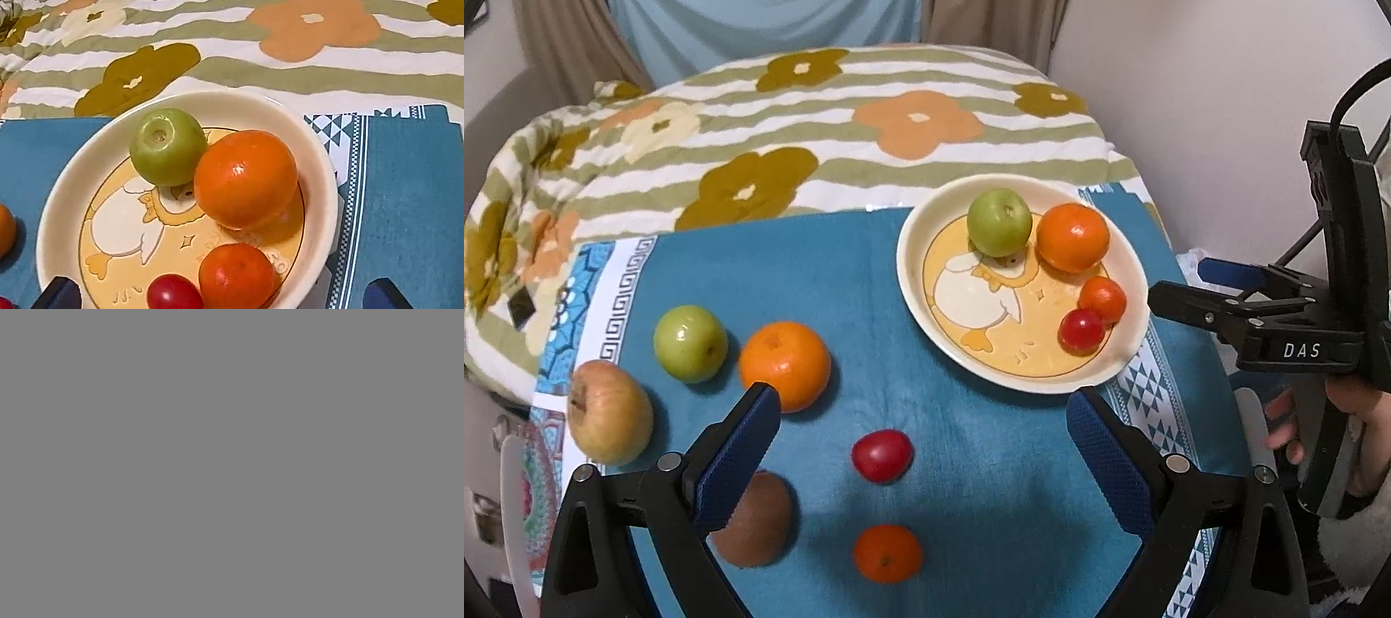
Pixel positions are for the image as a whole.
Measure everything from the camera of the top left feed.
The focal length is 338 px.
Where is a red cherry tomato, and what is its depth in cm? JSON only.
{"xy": [174, 300], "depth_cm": 16.5}
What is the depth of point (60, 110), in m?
0.736
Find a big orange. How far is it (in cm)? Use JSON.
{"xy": [246, 177], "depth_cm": 17.2}
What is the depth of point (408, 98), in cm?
45.7
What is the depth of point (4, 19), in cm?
106.7
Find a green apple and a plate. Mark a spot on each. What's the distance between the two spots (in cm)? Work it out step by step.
Green apple: at (167, 146), depth ≈ 20.6 cm
Plate: at (64, 196), depth ≈ 23.6 cm
Gap across the image ≈ 9.1 cm
Depth gap = 23.6 - 20.6 = 3.0 cm
Total distance = sqrt(gap across the image^2 + depth gap^2) = sqrt(9.1^2 + 3.0^2) = 9.6 cm
